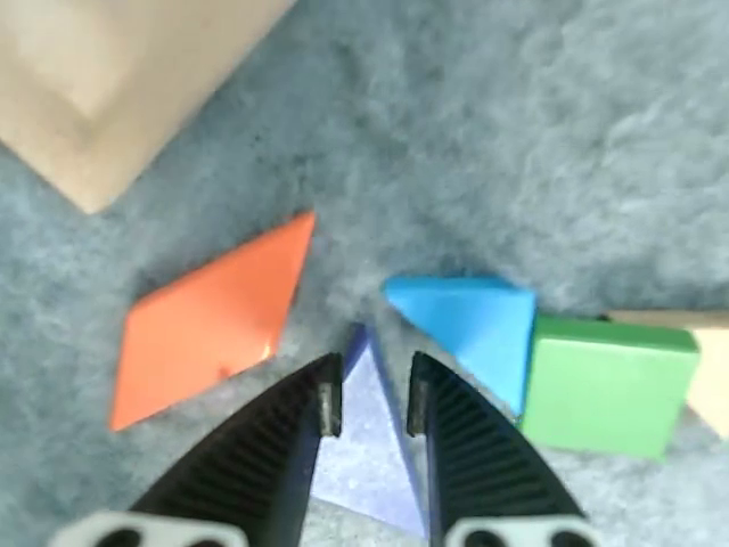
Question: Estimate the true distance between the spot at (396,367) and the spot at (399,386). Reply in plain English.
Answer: They're about 0.6 centimeters apart.

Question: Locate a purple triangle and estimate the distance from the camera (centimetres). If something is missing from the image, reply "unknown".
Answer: (367,439), 13.4 centimeters

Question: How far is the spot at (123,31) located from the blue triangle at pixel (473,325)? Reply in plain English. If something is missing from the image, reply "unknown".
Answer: 9.5 centimeters or so.

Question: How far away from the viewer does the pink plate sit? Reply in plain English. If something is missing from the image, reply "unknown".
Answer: unknown

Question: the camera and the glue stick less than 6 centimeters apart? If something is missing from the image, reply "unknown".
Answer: unknown

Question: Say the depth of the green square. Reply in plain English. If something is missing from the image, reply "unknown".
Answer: 11.8 centimeters.

